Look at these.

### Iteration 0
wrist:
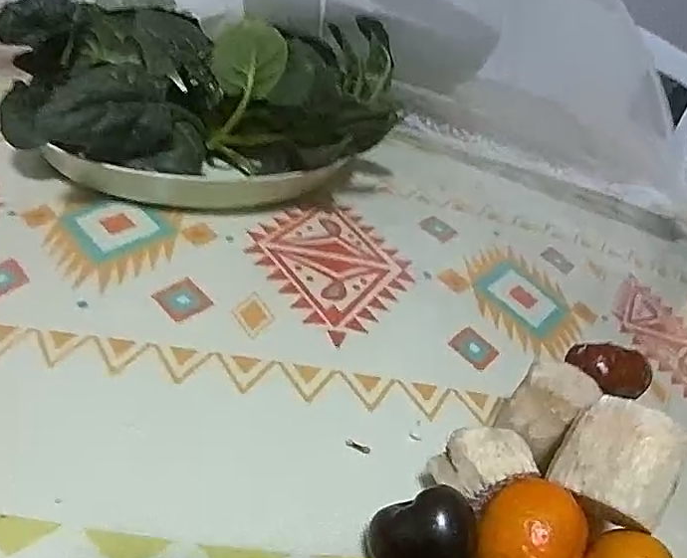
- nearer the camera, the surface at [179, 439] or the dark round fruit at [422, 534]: the dark round fruit at [422, 534]
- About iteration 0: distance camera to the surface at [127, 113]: 233 mm

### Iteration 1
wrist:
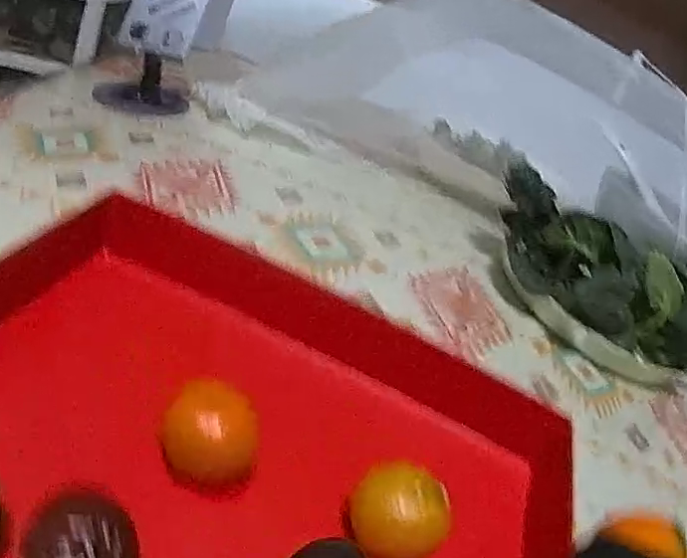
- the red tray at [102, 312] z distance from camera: 243 mm

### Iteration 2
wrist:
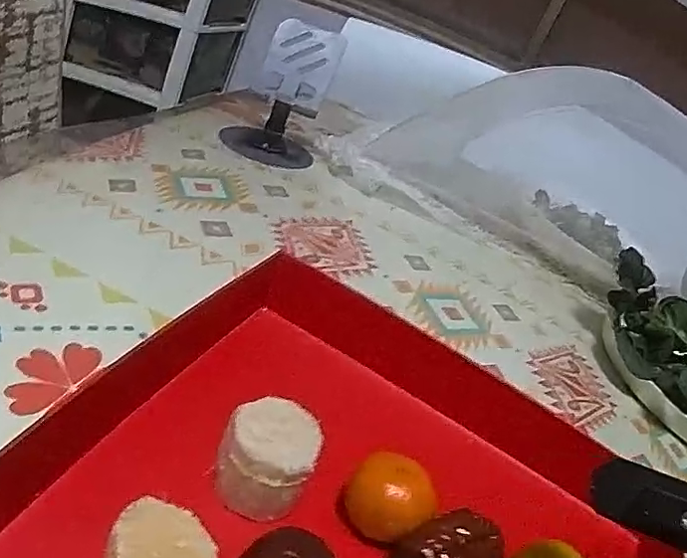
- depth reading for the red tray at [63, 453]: 176 mm
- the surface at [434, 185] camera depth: 519 mm

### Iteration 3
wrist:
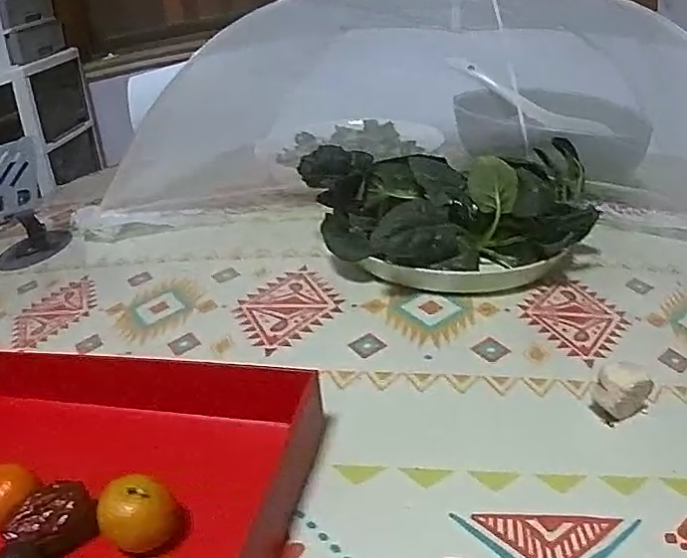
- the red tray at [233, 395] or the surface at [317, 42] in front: the red tray at [233, 395]
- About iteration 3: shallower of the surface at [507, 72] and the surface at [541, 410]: the surface at [541, 410]
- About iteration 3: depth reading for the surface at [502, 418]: 289 mm
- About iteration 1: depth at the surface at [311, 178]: 448 mm
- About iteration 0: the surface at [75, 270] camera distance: 216 mm
